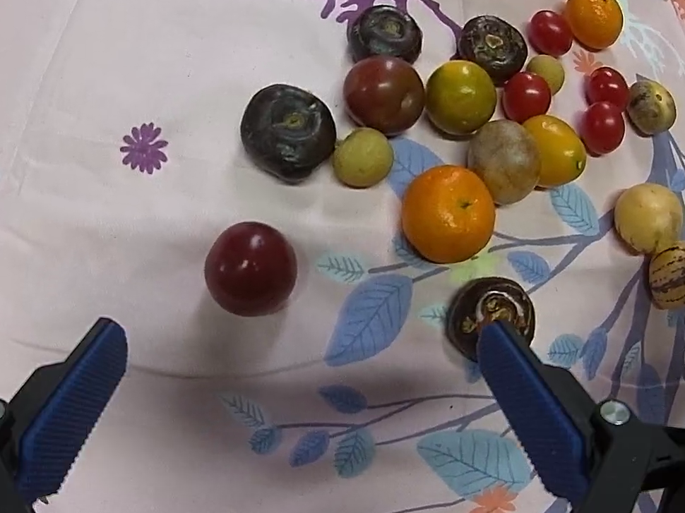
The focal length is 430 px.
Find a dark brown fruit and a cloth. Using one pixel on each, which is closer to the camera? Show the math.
Dark brown fruit: at (385, 94), depth ≈ 19.8 cm
Cloth: at (306, 483), depth ≈ 16.8 cm
Depths: 16.8 < 19.8
Closer: cloth
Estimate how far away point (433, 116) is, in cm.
21.4
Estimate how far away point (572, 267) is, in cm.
20.7
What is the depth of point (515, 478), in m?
0.167
